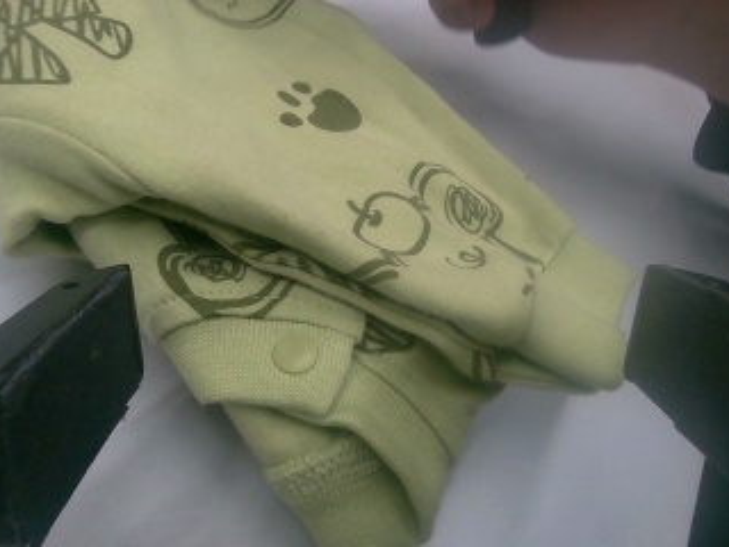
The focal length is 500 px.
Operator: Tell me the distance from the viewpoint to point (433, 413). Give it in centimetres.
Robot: 10.1 centimetres
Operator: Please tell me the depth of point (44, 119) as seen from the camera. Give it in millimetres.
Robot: 86 millimetres
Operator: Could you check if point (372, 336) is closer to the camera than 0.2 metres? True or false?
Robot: True
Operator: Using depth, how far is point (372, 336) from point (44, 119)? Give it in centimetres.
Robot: 7.4 centimetres
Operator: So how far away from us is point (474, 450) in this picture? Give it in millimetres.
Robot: 135 millimetres
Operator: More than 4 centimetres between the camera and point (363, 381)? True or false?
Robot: True
